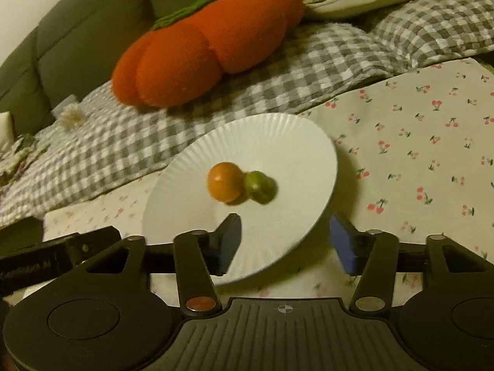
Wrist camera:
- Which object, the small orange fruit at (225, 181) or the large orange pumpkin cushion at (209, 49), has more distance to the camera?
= large orange pumpkin cushion
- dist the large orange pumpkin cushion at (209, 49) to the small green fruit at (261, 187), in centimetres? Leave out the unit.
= 20.0
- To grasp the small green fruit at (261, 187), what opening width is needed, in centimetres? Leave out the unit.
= 3.5
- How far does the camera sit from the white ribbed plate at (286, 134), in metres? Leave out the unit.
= 0.311
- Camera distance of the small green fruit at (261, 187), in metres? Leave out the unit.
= 0.278
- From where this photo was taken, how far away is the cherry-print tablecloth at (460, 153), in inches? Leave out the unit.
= 9.6
